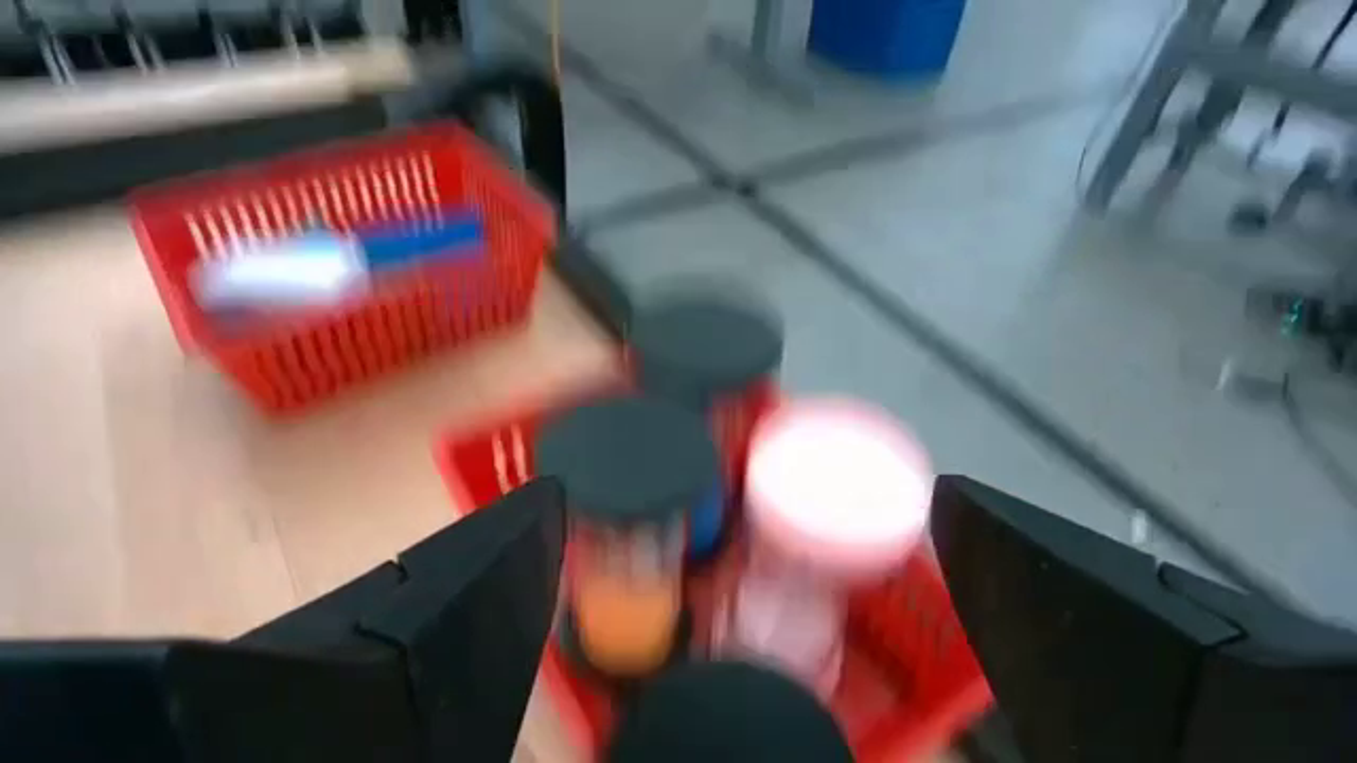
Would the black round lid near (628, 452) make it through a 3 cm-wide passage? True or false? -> False
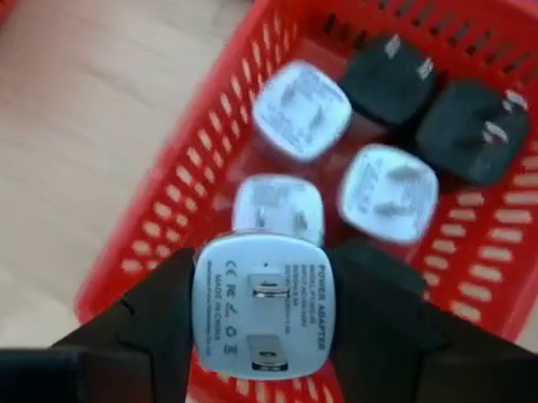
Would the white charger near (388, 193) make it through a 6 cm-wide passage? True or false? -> True
